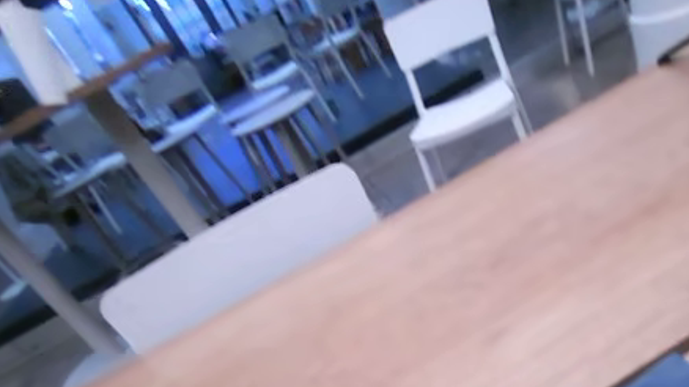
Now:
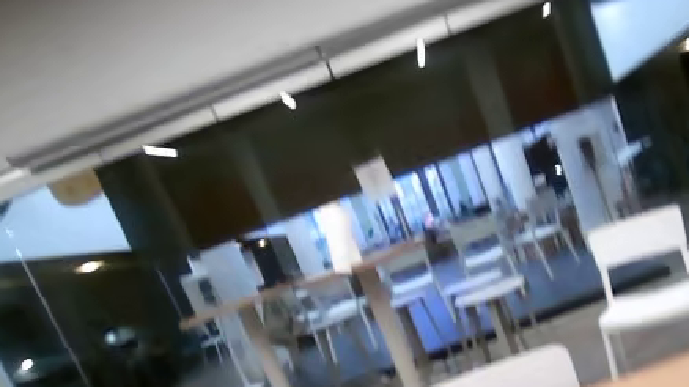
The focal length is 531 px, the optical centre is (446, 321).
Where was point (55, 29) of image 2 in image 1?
out of view
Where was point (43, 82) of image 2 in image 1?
out of view
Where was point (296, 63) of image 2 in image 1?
out of view
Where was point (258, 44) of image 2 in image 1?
out of view
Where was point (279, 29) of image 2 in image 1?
out of view
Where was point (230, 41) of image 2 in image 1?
out of view
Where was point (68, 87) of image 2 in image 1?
out of view
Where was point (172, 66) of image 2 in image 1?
out of view
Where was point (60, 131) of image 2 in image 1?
out of view
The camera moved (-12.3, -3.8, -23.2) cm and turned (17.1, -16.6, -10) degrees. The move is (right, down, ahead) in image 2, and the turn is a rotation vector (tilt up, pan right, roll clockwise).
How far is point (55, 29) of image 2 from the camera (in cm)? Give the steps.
In image 1: out of view, so can't triangulate
Estimated depth ≈ 270.1 cm
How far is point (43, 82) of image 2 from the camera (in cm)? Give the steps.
In image 1: out of view, so can't triangulate
Estimated depth ≈ 277.2 cm
